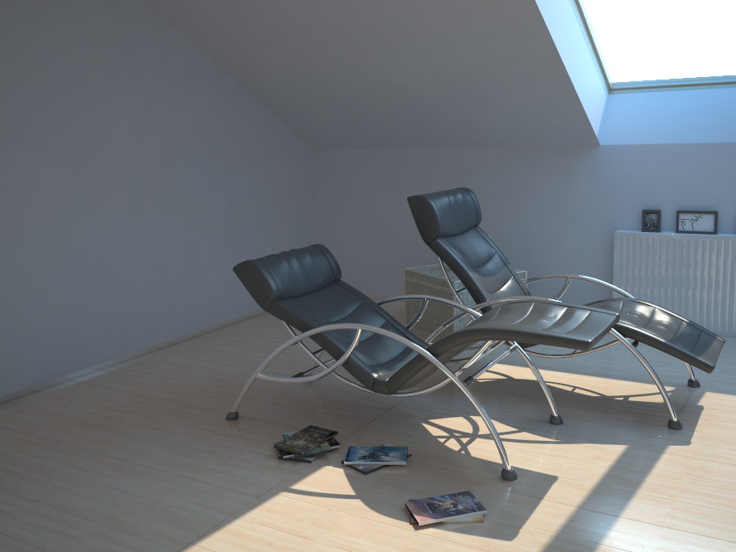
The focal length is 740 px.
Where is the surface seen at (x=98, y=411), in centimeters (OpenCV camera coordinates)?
(-166, 84, 457)

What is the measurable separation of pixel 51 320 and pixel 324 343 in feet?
7.20

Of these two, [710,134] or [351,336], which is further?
[710,134]

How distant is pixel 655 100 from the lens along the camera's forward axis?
6.01m

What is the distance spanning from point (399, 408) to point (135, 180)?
8.93ft

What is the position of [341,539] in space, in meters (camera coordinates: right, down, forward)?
(-0.11, 1.08, 3.01)

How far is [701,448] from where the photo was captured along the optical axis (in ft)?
12.3

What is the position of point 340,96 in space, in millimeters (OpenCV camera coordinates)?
(-237, -1536, 6271)

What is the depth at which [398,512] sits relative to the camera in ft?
10.6

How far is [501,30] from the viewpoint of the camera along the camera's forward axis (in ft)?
15.9

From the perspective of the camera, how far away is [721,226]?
5729mm

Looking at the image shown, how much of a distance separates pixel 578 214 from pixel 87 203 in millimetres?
3943

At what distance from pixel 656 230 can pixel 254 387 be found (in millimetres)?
3446

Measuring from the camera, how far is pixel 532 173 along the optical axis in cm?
643

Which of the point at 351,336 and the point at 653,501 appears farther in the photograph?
the point at 351,336

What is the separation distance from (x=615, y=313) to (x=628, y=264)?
2.46m

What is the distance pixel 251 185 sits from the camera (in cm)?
674

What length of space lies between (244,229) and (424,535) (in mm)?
4182

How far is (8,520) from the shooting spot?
3.28m

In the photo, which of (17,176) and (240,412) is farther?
(17,176)

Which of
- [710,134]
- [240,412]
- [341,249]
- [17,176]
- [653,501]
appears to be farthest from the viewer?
[341,249]

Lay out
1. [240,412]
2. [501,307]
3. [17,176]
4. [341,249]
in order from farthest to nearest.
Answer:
[341,249] > [17,176] > [240,412] > [501,307]

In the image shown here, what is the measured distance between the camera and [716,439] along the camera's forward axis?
3845mm
